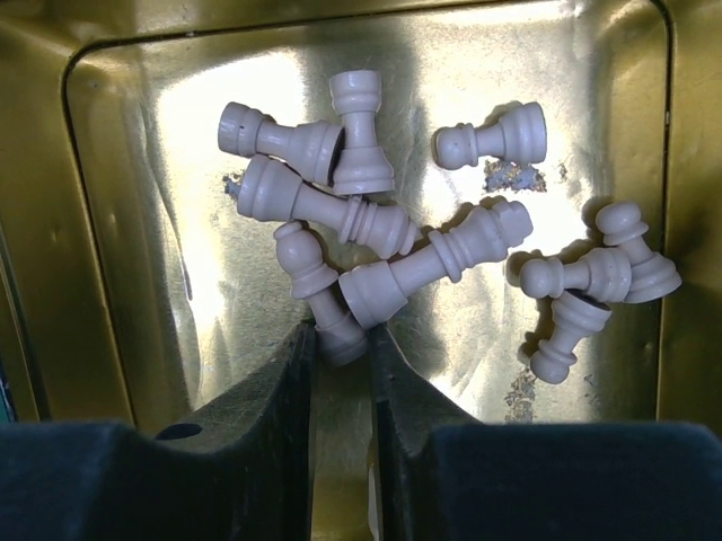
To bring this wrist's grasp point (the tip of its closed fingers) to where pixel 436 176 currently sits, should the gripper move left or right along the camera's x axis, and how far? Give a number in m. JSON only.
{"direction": "right", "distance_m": 0.027}

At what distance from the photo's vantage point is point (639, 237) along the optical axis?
0.443 feet

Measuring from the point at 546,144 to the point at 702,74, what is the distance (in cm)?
4.1

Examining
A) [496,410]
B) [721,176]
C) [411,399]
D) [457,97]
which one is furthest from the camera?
[496,410]

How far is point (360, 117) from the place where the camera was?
4.99 inches

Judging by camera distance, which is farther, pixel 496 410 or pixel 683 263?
pixel 496 410

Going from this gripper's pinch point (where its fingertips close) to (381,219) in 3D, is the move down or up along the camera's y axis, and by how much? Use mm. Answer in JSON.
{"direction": "up", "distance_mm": 34}

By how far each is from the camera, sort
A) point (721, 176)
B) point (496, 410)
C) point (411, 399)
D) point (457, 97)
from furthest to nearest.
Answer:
point (496, 410) > point (457, 97) > point (721, 176) > point (411, 399)

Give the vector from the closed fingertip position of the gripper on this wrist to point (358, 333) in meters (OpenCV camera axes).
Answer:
(0.004, -0.002, -0.007)

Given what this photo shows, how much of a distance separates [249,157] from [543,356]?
103mm

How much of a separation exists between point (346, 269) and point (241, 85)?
61 millimetres

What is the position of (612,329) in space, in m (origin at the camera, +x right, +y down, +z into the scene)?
(0.078, 0.018, 0.151)

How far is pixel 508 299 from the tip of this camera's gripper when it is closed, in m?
0.051

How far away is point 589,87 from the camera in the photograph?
0.445ft

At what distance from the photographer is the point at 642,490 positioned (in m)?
0.030

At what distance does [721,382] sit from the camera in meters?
0.122

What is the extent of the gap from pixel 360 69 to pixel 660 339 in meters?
0.122

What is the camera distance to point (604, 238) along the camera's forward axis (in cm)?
14.0

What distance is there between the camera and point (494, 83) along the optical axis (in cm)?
13.6

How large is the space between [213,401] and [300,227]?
6.3 centimetres

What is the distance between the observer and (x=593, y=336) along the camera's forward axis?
152 mm

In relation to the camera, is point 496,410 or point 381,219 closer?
point 381,219

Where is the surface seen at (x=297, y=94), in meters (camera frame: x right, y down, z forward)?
(-0.018, -0.050, 0.138)

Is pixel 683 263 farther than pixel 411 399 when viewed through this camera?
Yes

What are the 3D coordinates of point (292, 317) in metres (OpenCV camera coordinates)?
(-0.021, 0.015, 0.153)

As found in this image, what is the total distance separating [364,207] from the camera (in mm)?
132

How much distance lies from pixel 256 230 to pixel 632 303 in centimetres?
11.7
